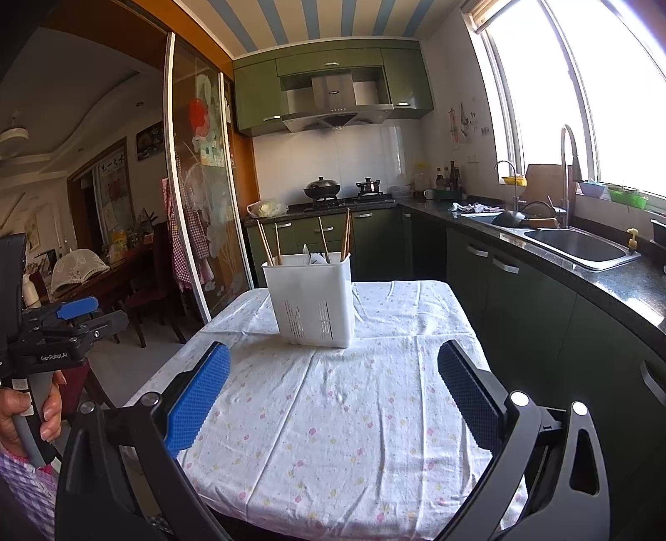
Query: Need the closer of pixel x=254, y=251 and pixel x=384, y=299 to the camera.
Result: pixel x=384, y=299
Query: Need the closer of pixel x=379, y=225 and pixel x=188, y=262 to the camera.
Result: pixel x=188, y=262
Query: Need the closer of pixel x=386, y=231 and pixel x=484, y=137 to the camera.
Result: pixel x=484, y=137
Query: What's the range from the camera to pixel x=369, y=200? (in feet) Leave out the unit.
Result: 6.9
